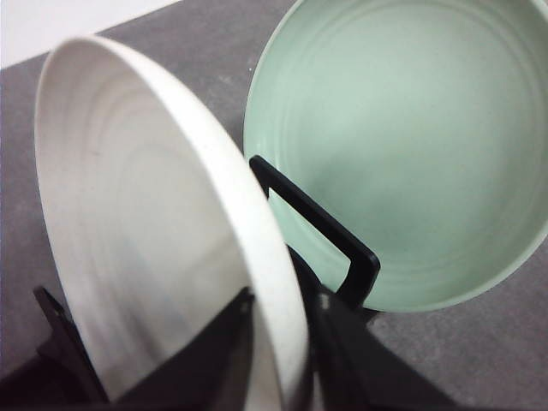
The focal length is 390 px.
Operator: Tell me the distance from the camera to point (312, 324). Answer in a sentence.
Robot: The depth of point (312, 324) is 110 millimeters.
Operator: Find the depth of point (396, 278). Answer in a sentence.
Robot: The z-distance from the camera to point (396, 278) is 235 millimeters.
Operator: Distance, point (170, 180) to point (112, 115)? Answer in a sentence.
Robot: The distance separating point (170, 180) and point (112, 115) is roughly 40 millimeters.
Operator: At what distance from the camera does point (443, 263) appear? Answer in a sentence.
Robot: From where the picture was taken, point (443, 263) is about 221 millimeters away.
